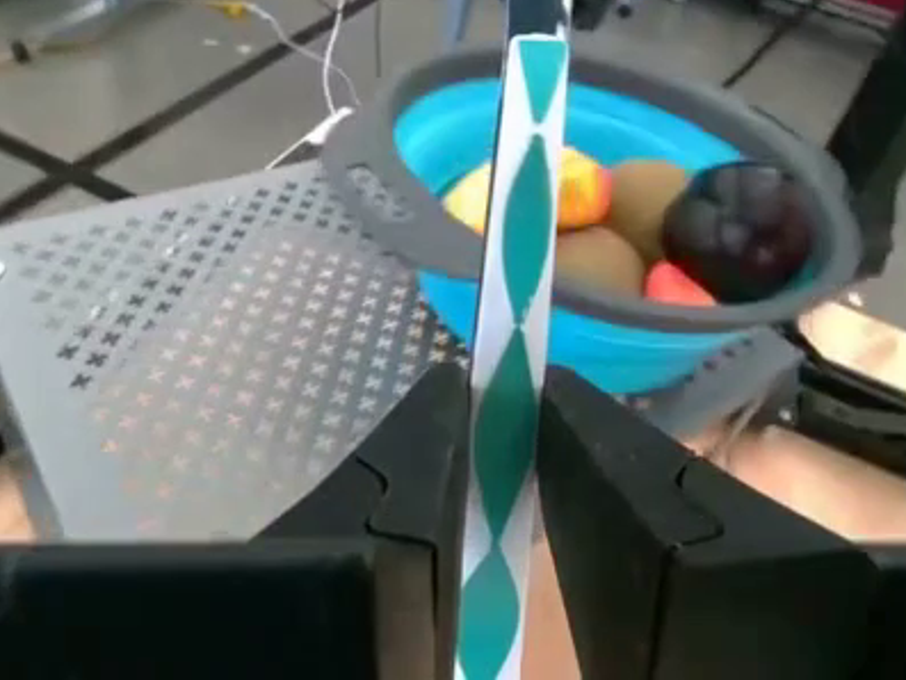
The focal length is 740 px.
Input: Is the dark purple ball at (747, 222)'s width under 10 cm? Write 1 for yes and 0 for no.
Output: 1
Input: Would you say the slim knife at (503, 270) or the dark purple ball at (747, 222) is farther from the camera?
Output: The dark purple ball.
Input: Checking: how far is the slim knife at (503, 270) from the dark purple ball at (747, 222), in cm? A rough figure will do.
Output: Around 21 cm.
